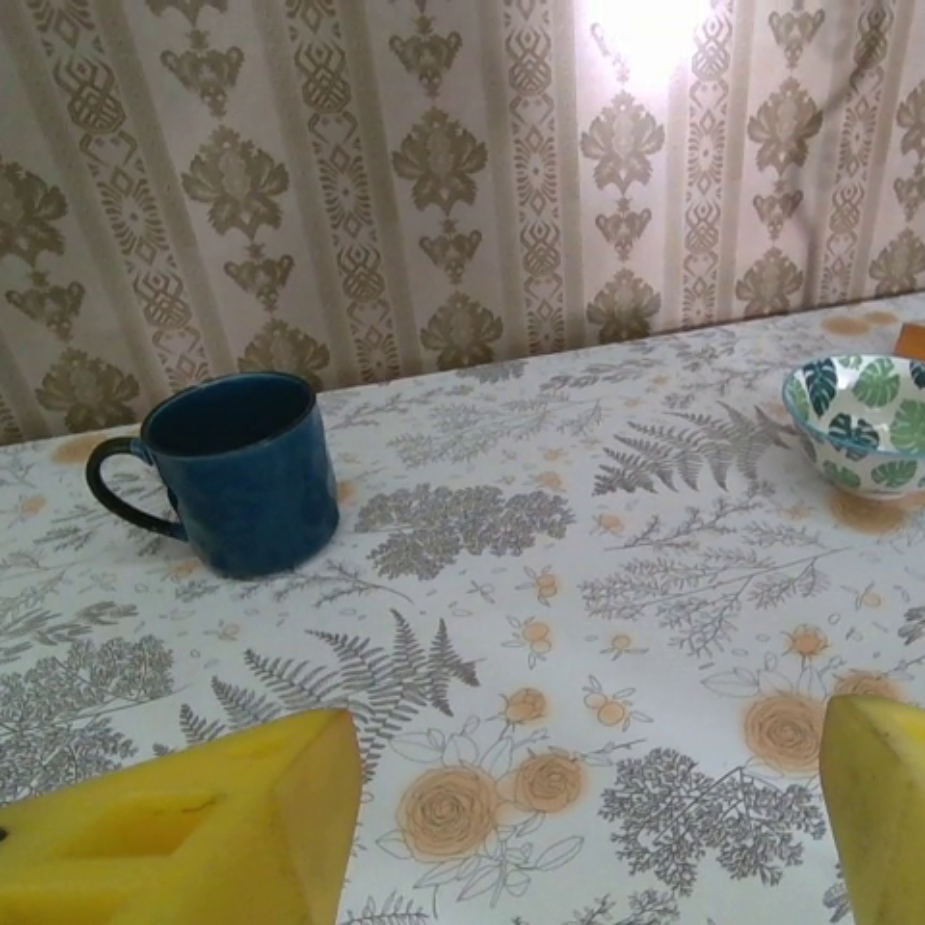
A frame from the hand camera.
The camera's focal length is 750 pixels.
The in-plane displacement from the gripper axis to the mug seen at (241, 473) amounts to 16.8 cm left and 9.4 cm down.
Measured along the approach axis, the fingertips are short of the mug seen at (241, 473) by 26.1 cm.
